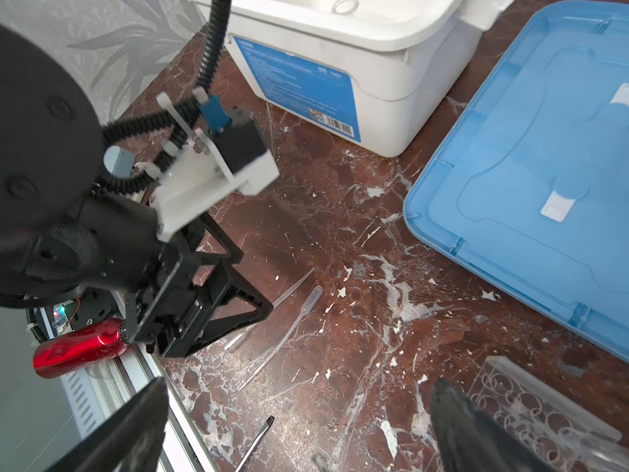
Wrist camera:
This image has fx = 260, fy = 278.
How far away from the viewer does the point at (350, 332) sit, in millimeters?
290 mm

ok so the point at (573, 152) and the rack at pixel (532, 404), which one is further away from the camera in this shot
the point at (573, 152)

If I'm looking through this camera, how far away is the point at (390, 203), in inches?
13 in

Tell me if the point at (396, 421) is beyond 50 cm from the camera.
no

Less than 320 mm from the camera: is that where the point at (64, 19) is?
no

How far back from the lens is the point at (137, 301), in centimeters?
17 cm

